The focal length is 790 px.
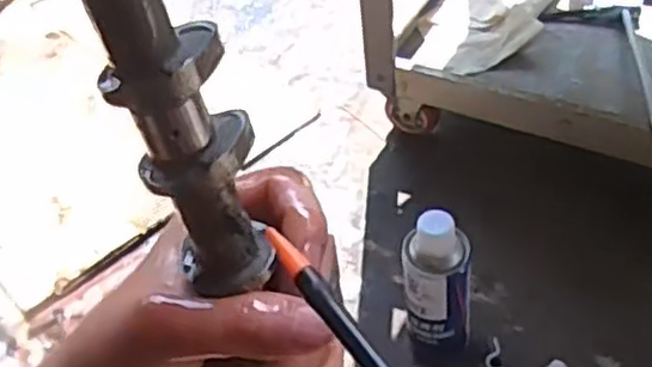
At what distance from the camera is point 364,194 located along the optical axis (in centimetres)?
102.9

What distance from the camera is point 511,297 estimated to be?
2.986 ft

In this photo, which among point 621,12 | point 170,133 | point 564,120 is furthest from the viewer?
point 621,12

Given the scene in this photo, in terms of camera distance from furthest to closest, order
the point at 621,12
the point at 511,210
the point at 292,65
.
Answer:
the point at 292,65 > the point at 621,12 > the point at 511,210

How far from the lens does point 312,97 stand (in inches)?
46.40

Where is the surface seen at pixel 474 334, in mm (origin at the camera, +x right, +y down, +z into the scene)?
(162, 164, 870)

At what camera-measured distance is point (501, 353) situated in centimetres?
84.6

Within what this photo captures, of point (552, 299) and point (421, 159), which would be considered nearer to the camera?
point (552, 299)

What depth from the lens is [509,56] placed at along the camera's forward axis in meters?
1.03

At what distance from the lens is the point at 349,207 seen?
101.5 centimetres

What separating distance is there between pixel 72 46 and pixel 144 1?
47.04 inches

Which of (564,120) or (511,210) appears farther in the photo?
(511,210)

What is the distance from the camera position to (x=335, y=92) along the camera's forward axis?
1.18 meters

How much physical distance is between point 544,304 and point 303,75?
0.52 m

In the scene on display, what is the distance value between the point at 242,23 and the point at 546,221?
2.064ft

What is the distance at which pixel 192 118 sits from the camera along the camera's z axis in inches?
9.70

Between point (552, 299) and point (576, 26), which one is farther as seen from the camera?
point (576, 26)

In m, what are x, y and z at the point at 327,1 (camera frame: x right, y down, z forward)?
(0.002, -0.311, 1.343)

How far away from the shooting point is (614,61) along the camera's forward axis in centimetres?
102.9

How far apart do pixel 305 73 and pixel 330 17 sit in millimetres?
142

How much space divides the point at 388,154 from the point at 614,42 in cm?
34.3

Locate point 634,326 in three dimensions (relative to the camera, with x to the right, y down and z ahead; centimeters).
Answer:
(33.6, 15.6, 86.0)

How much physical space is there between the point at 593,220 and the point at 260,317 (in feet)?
2.49
